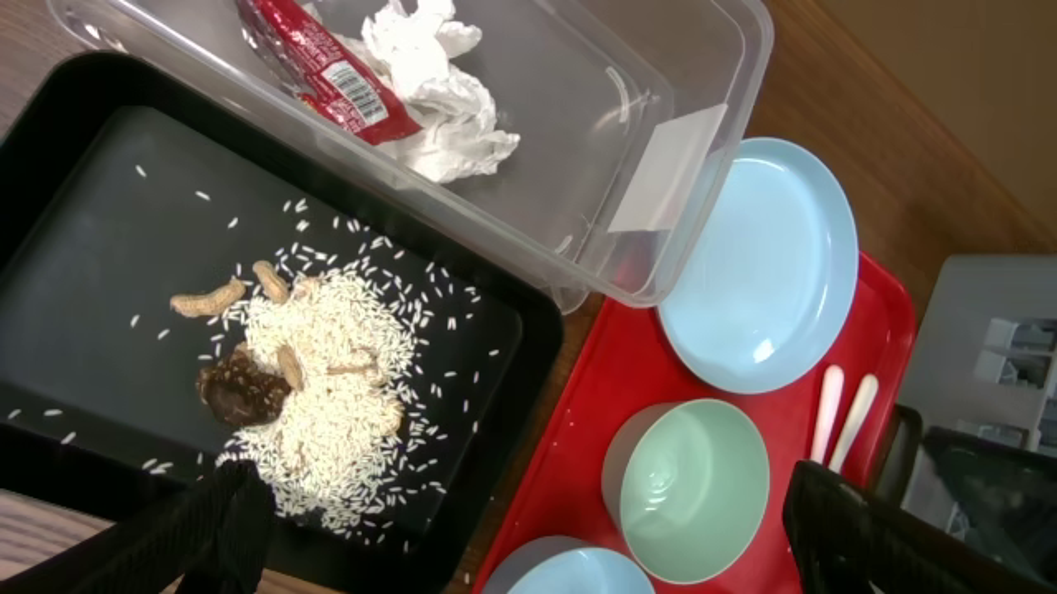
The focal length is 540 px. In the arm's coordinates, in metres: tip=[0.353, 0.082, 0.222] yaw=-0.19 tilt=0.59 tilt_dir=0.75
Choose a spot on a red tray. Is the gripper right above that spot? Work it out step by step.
Red tray: at (633, 377)
Where the gripper would land: (381, 360)
Offset right in the picture ≈ 0.172 m
Offset up in the picture ≈ -0.017 m
Picture right, in the arm's axes = (cos(yaw), sin(yaw)) = (cos(-0.19), sin(-0.19)) = (0.982, -0.189)
Picture up, in the arm's axes = (-sin(yaw), cos(yaw)) = (0.189, 0.982)
Move = offset right × picture right + offset up × picture up = 0.172 × (0.982, -0.189) + (-0.017) × (0.189, 0.982) = (0.166, -0.049) m
Goal = tip + move = (0.353, 0.082) + (0.166, -0.049) = (0.519, 0.033) m
Length of the move = √(0.166² + (-0.049)²) = 0.173 m
Lined up (within 0.02 m)? 0.173 ≥ 0.02, so no
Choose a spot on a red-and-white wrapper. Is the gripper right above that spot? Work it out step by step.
Red-and-white wrapper: at (327, 80)
Where the gripper would land: (381, 360)
Offset right in the picture ≈ -0.032 m
Offset up in the picture ≈ 0.135 m
Picture right, in the arm's axes = (cos(yaw), sin(yaw)) = (cos(-0.19), sin(-0.19)) = (0.982, -0.189)
Picture up, in the arm's axes = (-sin(yaw), cos(yaw)) = (0.189, 0.982)
Move = offset right × picture right + offset up × picture up = -0.032 × (0.982, -0.189) + 0.135 × (0.189, 0.982) = (-0.006, 0.139) m
Goal = tip + move = (0.353, 0.082) + (-0.006, 0.139) = (0.347, 0.221) m
Length of the move = √((-0.006)² + 0.139²) = 0.139 m
Lined up (within 0.02 m)? 0.139 ≥ 0.02, so no
